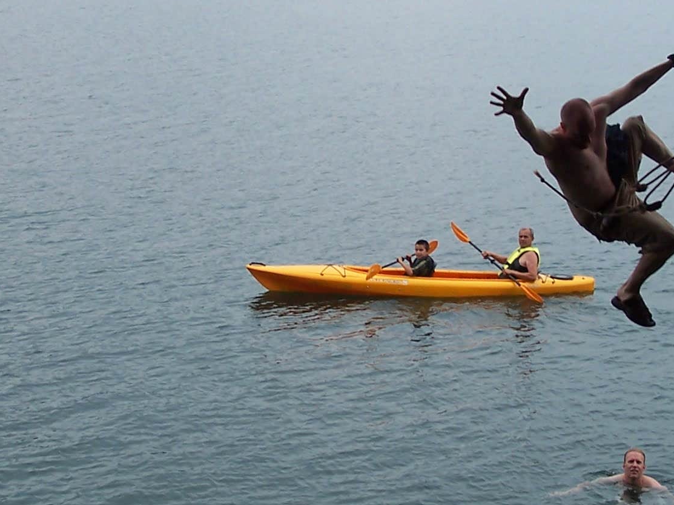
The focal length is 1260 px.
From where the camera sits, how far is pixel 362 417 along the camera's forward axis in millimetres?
16608

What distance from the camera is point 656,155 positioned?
668 cm

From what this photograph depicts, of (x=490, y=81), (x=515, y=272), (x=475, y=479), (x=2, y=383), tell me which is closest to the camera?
(x=475, y=479)

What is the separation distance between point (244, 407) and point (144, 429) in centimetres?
140

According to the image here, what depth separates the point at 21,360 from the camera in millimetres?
18463

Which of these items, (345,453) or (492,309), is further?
(492,309)

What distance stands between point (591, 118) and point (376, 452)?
9831 mm

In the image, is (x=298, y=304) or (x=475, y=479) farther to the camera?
(x=298, y=304)

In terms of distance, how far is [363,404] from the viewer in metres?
17.0

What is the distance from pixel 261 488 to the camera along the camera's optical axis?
14634 mm

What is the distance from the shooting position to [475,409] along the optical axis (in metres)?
17.0

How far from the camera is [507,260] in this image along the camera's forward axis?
21.5 m

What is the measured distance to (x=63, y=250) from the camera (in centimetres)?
2395

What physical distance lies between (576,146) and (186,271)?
17.0 meters

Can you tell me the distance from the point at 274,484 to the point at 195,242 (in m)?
10.7

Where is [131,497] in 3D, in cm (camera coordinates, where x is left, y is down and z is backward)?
(230, 275, -1443)

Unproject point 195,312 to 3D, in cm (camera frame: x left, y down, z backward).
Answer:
(228, 98, -2069)

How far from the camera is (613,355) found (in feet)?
61.9

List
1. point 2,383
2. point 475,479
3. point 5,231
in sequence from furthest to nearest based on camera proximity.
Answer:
point 5,231
point 2,383
point 475,479

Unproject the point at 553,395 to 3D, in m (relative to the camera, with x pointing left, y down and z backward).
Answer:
(-2.97, 1.97, -17.29)

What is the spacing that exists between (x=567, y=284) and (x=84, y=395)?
843 cm

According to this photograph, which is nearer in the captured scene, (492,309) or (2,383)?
(2,383)

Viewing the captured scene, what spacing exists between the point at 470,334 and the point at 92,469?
7160mm
